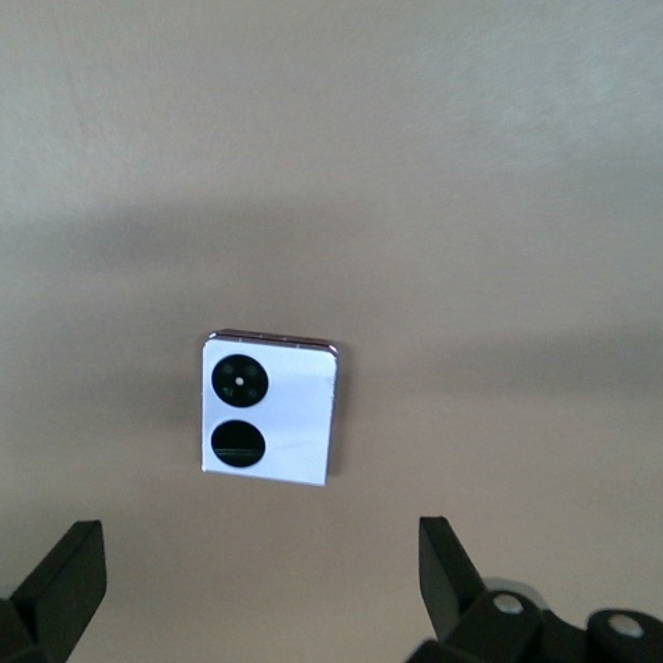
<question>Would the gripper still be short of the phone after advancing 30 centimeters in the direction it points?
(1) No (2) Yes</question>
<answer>1</answer>
